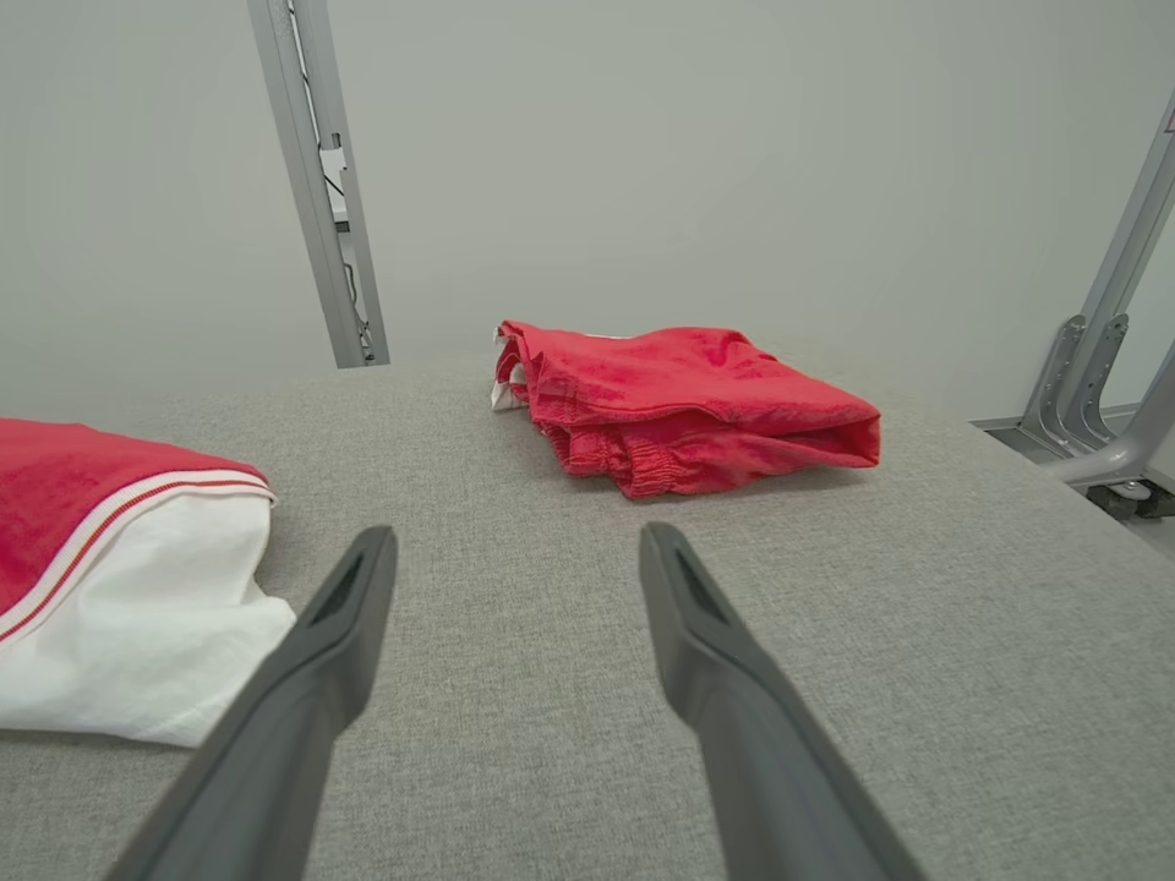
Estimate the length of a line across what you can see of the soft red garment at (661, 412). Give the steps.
Physical span ≈ 16.3 cm
Endpoints: (529, 408), (878, 419)
Apparent span = √((878 − 529)² + (419 − 408)²) = 349 px
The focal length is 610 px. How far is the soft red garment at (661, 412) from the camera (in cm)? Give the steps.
Depth = focal length × physical span / apparent span = 610 × 16.3 / 349 = 28.5 cm
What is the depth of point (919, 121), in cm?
68.9
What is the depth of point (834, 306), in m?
0.807
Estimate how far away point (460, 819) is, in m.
0.173
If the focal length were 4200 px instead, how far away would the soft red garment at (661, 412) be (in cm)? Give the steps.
Depth = focal length × physical span / apparent span = 4200 × 16.3 / 349 = 196.2 cm
